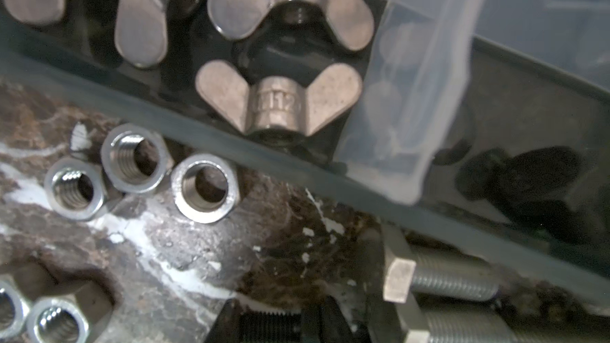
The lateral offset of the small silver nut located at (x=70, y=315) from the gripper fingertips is 87mm left.
